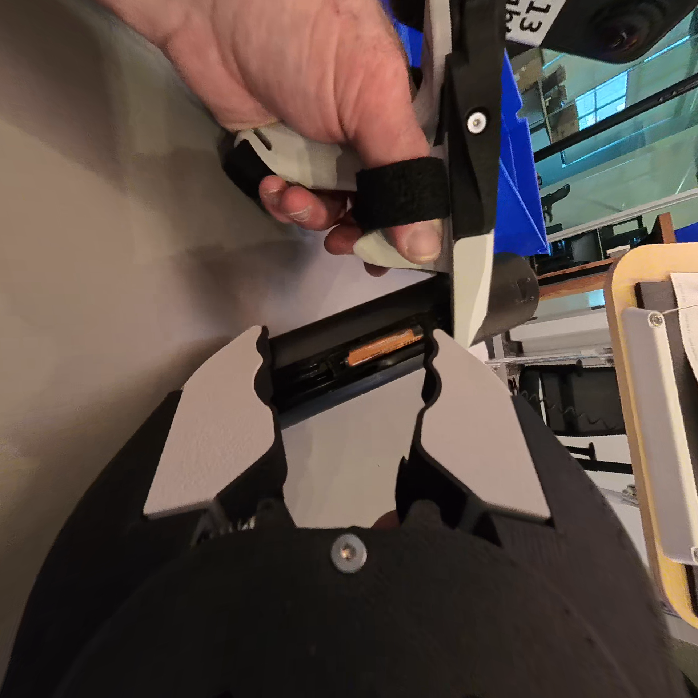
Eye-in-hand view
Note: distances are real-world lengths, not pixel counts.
**Question:** What is the distance between the point at (658,567) and the point at (263,55), measured point to point?
**Answer:** 43.6cm

**Question:** What is the distance between the point at (133,214) and the point at (113,352), measured point to point?
**Answer:** 5.9cm

**Question:** What is the distance between the point at (60,499) and the point at (312,515), measured point to point?
**Answer:** 11.6cm

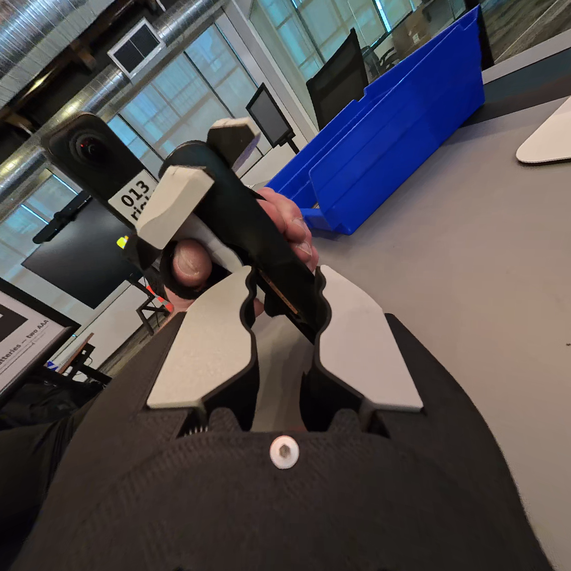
**Question:** What is the distance between the point at (547,332) and the point at (18,71), measured point to point?
**Answer:** 378.8cm

**Question:** What is the distance between the point at (523,24) and the point at (165,5), measured point to point?
**Answer:** 447.3cm

**Question:** What is the distance between the point at (255,154) and the point at (420,347), measured point to point?
**Answer:** 546.4cm

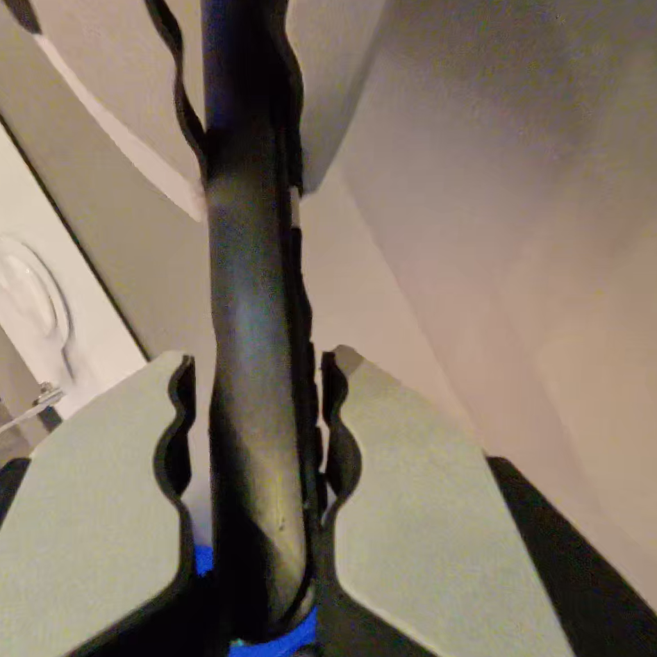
**Question:** What is the distance between the point at (308,505) and the point at (591,60), measured point to point?
**Answer:** 14.8cm

**Question:** What is the distance between the point at (435,23) and the point at (166,494), measured point to point?
**Answer:** 17.0cm

**Question:** What is the distance between the point at (101,179) and the point at (308,41), measured point to point?
**Answer:** 22.0cm

